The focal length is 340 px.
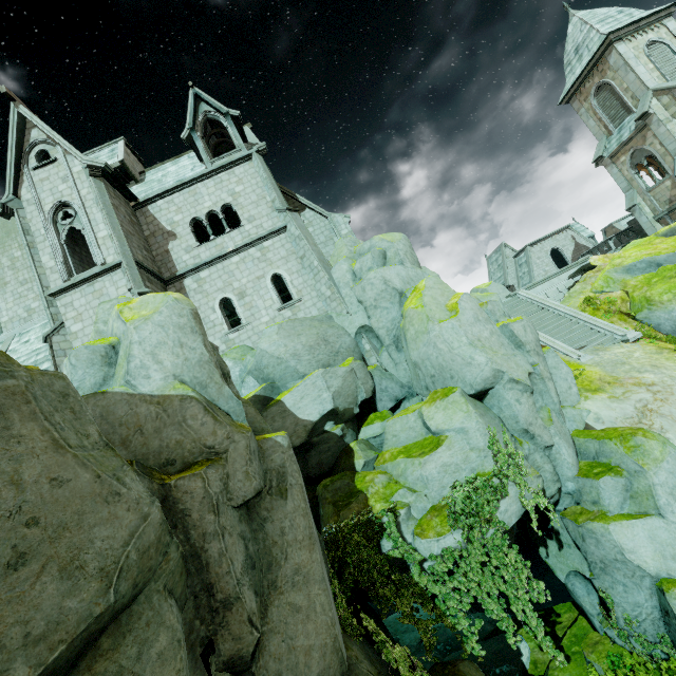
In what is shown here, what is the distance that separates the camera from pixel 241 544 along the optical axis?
5676mm

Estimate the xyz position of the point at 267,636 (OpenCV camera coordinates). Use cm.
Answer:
(-118, 500, 567)

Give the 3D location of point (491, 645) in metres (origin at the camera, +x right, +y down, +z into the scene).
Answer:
(6.71, 13.44, 14.75)

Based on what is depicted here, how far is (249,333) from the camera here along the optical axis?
1812 cm

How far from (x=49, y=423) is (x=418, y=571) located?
902 cm

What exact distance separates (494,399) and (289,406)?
24.5 ft

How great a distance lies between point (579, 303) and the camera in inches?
798

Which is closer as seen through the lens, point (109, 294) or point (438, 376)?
point (438, 376)

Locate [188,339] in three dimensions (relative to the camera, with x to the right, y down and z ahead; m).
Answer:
(-3.15, 0.03, 7.12)

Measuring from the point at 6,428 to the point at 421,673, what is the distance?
10.2 metres

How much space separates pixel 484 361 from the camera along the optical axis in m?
11.4

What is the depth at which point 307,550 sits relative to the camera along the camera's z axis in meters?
6.77

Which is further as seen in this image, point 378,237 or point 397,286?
point 378,237

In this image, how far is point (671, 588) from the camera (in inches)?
360

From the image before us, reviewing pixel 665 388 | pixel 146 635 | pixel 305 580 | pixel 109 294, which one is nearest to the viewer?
pixel 146 635

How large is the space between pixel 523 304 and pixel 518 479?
1436 centimetres

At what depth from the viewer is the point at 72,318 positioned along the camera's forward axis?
1530cm

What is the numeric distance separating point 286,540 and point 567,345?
16664mm

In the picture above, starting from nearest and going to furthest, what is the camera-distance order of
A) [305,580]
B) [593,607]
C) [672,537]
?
[305,580], [672,537], [593,607]

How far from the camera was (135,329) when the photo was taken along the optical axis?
22.4 ft

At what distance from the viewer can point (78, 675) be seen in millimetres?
3246

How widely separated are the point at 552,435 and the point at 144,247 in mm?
20795
